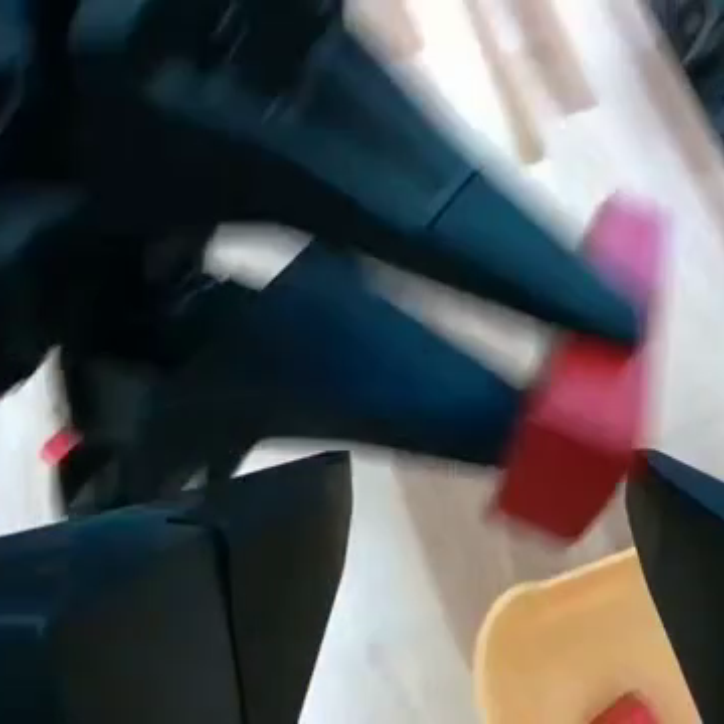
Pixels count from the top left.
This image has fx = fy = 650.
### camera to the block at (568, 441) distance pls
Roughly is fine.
~0.09 m

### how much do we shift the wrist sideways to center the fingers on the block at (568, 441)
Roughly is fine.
right 0.01 m

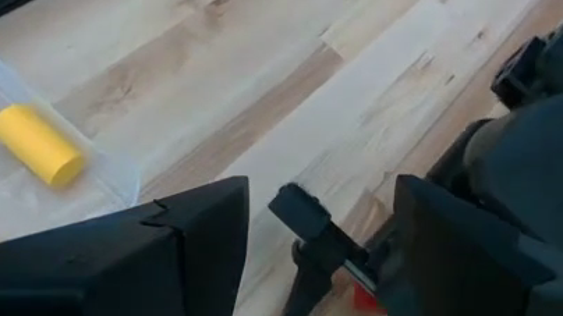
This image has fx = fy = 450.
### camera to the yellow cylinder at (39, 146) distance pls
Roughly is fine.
~0.31 m

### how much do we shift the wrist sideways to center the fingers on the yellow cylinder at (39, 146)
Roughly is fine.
left 0.18 m

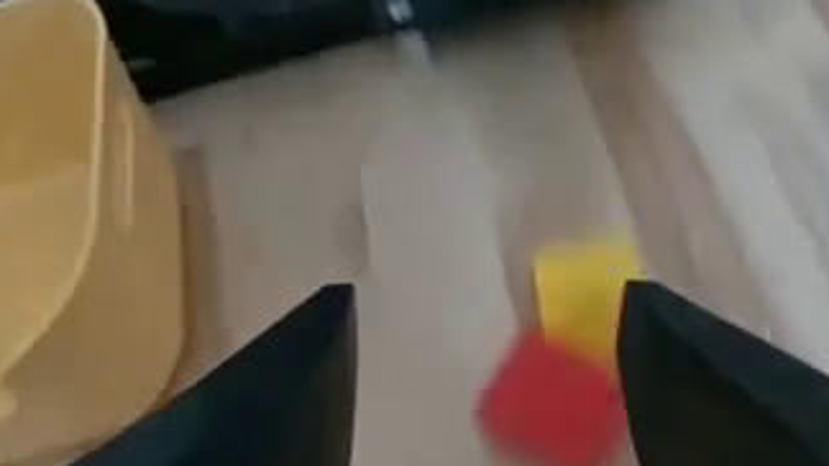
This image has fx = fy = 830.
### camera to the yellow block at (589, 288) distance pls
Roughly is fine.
~0.24 m

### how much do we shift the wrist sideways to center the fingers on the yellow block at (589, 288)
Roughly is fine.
right 0.04 m

